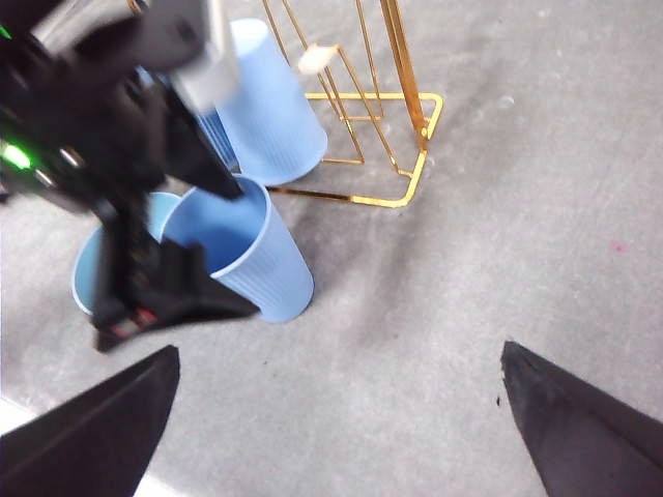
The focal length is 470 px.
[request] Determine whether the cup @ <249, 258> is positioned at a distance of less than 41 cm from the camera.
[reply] Yes
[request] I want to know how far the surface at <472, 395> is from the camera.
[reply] About 30.0 cm
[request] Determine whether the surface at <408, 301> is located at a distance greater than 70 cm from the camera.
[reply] No
